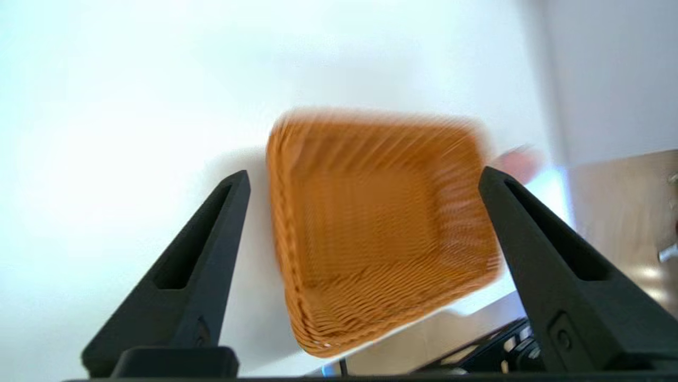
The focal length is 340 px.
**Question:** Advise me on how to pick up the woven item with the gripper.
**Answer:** Grip it gently by one side of its rim so that the weave isn't crushed.

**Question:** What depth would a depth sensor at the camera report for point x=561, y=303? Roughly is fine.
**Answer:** Roughly 8 cm.

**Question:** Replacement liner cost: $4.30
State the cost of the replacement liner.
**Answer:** It costs $4.30.

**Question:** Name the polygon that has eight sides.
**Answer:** A polygon with eight sides is called an octagon.

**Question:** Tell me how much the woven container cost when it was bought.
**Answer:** I can't tell what it cost from a photo.

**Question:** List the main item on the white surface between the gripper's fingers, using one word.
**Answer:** Basket

